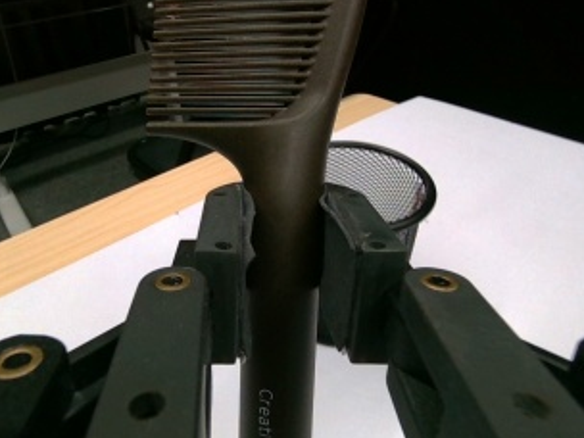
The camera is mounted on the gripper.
the spot at pixel column 4, row 210 further than 20 in from cam
(1) Yes
(2) No
(1)
What's the straight distance from the spot at pixel column 216, row 160 over to the spot at pixel column 291, row 331?
(1) 16.1 in
(2) 7.3 in
(3) 3.3 in
(4) 35.4 in
(1)
How far from the spot at pixel column 4, row 210 is the spot at pixel column 27, row 412?
(1) 64.4 in
(2) 109.9 in
(1)
Along the optical axis, what's the offset from the spot at pixel column 27, row 412 to the spot at pixel column 291, row 331?
(1) 0.6 in
(2) 1.1 in
(3) 2.1 in
(4) 3.9 in
(3)
